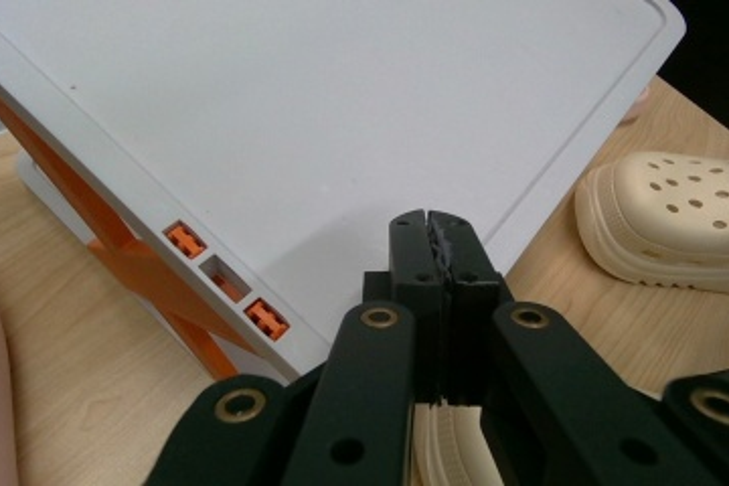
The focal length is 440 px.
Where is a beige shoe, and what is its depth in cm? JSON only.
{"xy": [693, 221], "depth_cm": 30.3}
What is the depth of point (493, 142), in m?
0.141
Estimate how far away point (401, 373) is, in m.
0.060
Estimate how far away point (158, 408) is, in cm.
23.2
